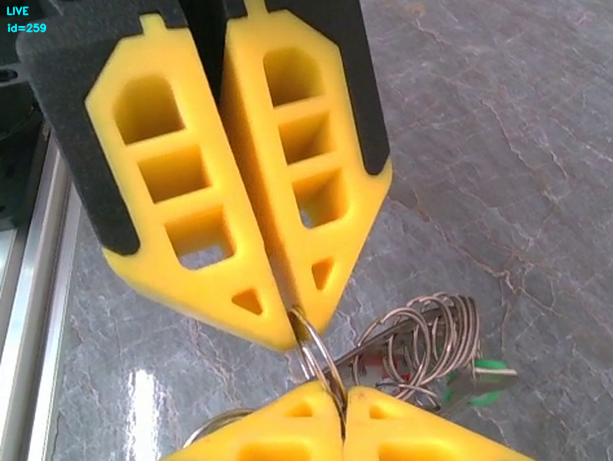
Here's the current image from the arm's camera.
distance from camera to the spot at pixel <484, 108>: 13.9 in.
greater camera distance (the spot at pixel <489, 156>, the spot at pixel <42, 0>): The spot at pixel <489, 156>.
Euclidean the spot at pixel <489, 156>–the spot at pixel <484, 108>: 1.9 in.
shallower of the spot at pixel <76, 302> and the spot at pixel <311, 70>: The spot at pixel <311, 70>.
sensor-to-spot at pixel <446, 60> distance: 15.3 in.
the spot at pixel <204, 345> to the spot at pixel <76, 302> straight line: 3.3 in.
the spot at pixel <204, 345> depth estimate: 10.7 in.
